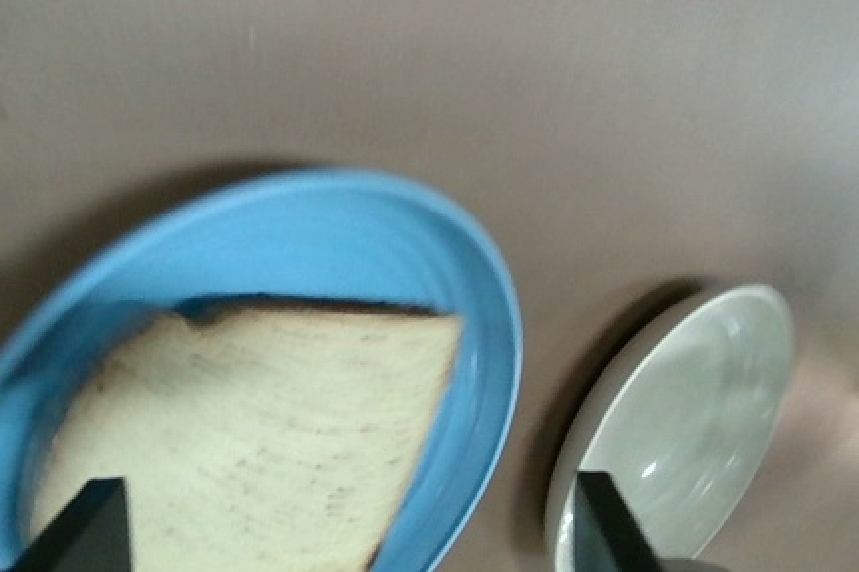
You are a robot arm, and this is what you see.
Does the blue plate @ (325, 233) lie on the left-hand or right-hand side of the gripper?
Left, judging by the image.
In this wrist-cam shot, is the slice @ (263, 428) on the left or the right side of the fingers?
Hmm, left.
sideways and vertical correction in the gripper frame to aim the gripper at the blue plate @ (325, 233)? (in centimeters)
Move the gripper 1.5 centimeters to the left and 4.6 centimeters up.
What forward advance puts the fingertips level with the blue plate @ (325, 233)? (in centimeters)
About 8.4 centimeters along the axis.
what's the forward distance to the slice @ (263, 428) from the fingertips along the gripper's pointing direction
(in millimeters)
I'd say 67 millimeters.
